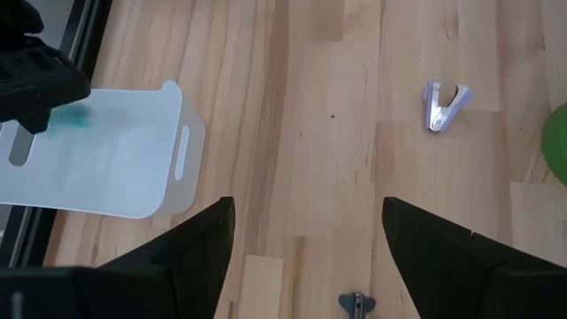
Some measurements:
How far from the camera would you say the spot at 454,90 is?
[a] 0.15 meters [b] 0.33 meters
b
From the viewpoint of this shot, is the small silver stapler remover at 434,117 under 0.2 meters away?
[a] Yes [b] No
b
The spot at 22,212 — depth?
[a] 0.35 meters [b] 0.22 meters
a
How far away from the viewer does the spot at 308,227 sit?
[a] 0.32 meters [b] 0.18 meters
a
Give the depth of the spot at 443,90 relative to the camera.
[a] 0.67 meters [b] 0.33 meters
b
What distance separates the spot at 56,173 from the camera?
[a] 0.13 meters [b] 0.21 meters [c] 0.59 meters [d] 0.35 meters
d
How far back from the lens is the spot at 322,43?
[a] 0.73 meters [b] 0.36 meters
b
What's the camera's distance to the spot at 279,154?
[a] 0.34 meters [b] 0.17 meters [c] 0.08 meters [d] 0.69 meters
a
